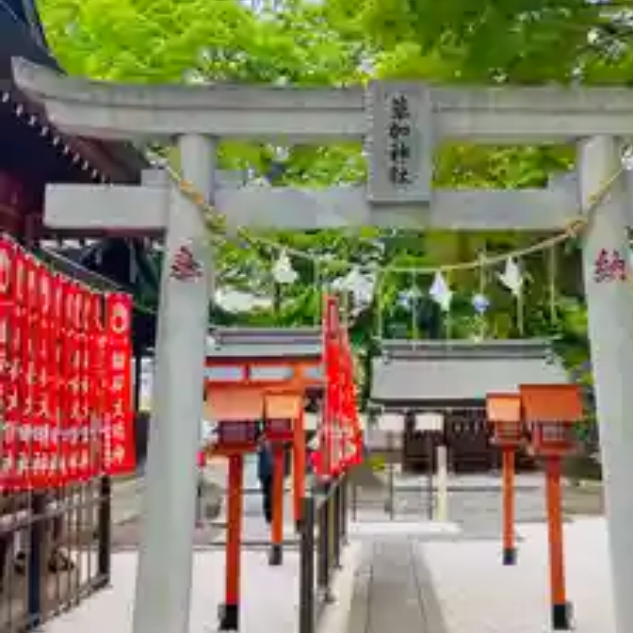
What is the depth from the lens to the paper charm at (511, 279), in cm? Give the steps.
Edge pixels: (510, 255), (516, 297)
Real size parallel to the image plane ≈ 36.8 cm
Size in pixels = sqrt((516 - 510)^2 + (297 - 255)^2) = 42 px
Focal length ≈ 960 px
Distance from the camera = focal length * real size / size in pixels = 960 * 36.8 / 42 = 841.1 cm
